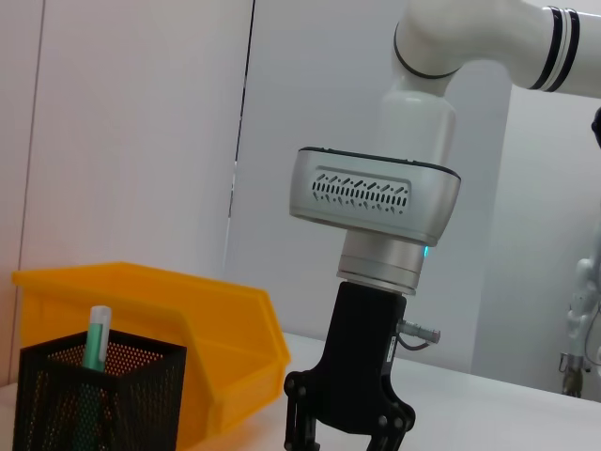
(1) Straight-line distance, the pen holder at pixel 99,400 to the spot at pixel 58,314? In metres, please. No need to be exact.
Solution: 0.19 m.
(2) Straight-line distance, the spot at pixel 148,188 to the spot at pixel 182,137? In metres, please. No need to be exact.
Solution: 0.10 m.
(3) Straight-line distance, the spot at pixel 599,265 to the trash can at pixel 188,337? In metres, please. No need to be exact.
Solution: 2.07 m.
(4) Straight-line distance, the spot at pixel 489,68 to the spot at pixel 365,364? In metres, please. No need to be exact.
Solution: 0.59 m.
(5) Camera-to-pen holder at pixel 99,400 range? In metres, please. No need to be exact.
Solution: 0.32 m.
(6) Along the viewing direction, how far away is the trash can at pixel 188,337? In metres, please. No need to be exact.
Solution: 0.43 m.
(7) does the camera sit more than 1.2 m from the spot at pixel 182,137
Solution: No.
